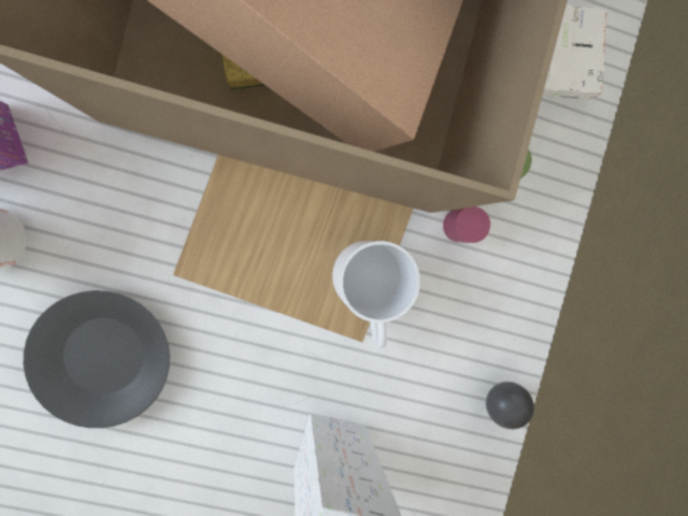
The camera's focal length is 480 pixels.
depth at the box near (578, 55) = 22.6 inches.
the cylinder near (467, 225) depth (from camera) = 21.6 inches.
d(the cylinder near (467, 225), the box near (578, 55)) = 9.9 inches.
